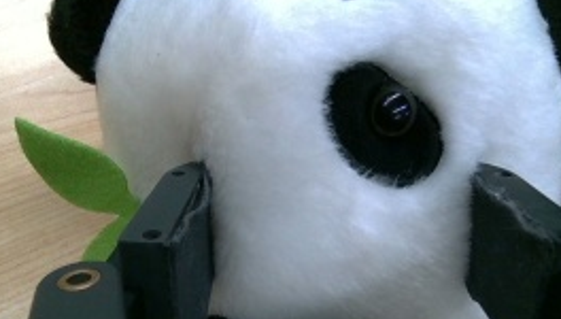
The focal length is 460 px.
Query: The spot at (58, 39) and the spot at (372, 86): which is further from the camera?
[a] the spot at (372, 86)
[b] the spot at (58, 39)
Result: b
Query: Estimate the camera's range to the spot at (404, 3).
[a] 16.4 inches
[b] 4.0 inches
[c] 8.1 inches
[d] 2.0 inches
Result: b
Query: Could you check if the spot at (532, 162) is closer to the camera than 8 inches?
[a] Yes
[b] No
Result: a
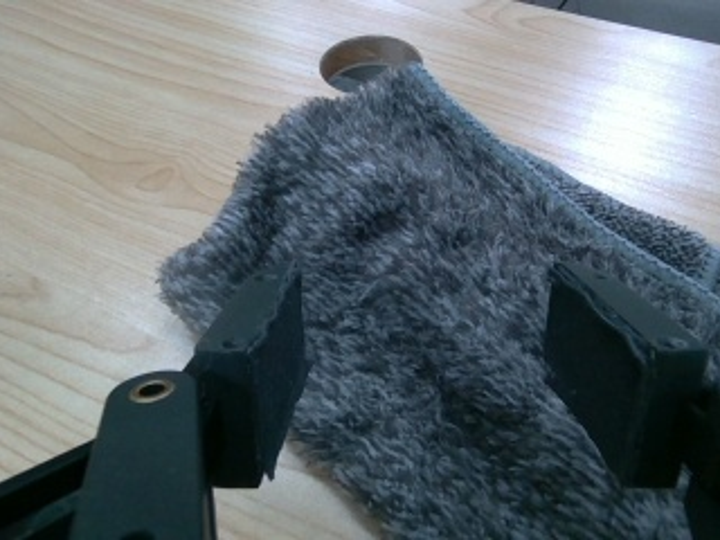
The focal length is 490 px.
Query: The spot at (295, 228) and the spot at (246, 430): which is further from the camera?
[a] the spot at (246, 430)
[b] the spot at (295, 228)
Result: b
Query: Estimate the camera's range to the spot at (280, 282).
[a] 1.6 inches
[b] 3.4 inches
[c] 0.8 inches
[d] 7.0 inches
Result: b
Query: Could you check if the spot at (268, 496) is closer to the camera than 10 inches?
[a] No
[b] Yes
Result: b
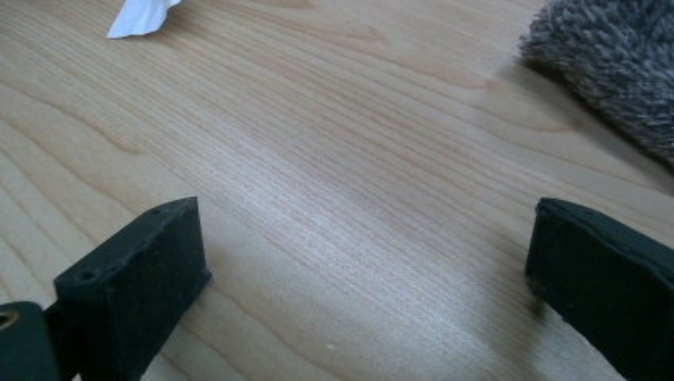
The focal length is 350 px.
Query: The spot at (410, 296) and the spot at (175, 157): which is further from the camera?
[a] the spot at (175, 157)
[b] the spot at (410, 296)
Result: a
Query: Estimate the camera's range to the spot at (177, 227).
[a] 1.4 inches
[b] 11.3 inches
[c] 5.6 inches
[d] 2.8 inches
Result: d
Query: Could you check if the spot at (261, 348) is closer to the camera than 6 inches?
[a] No
[b] Yes
Result: b
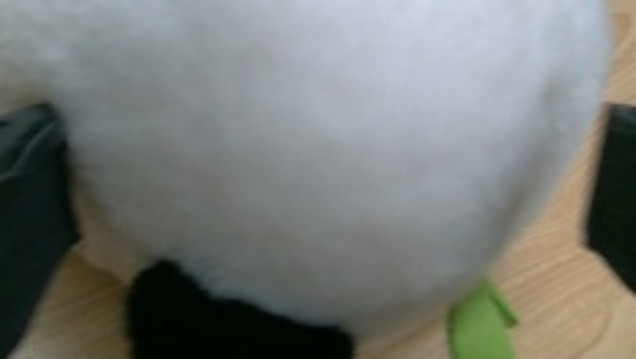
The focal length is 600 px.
Query: The spot at (206, 212) and the spot at (39, 349): which is further from the camera?
[a] the spot at (39, 349)
[b] the spot at (206, 212)
Result: a
Query: Estimate the camera's range to the spot at (349, 31).
[a] 8.5 inches
[b] 13.9 inches
[c] 5.2 inches
[d] 3.2 inches
Result: d
Query: Could you check if the spot at (566, 297) is closer to the camera than 3.2 inches?
[a] Yes
[b] No
Result: b
